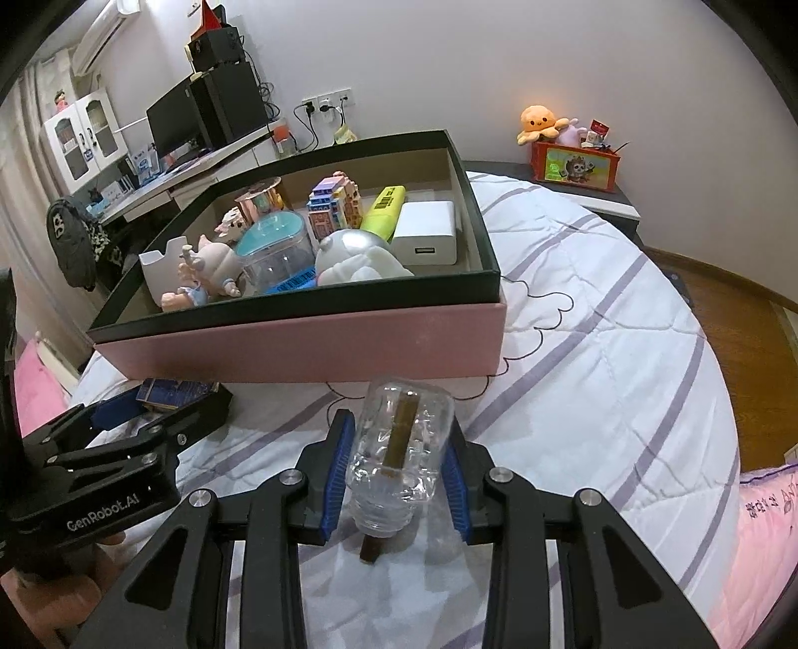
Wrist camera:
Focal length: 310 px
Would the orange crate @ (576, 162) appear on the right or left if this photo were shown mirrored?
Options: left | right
left
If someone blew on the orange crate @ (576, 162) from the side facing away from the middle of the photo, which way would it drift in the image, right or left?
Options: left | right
left
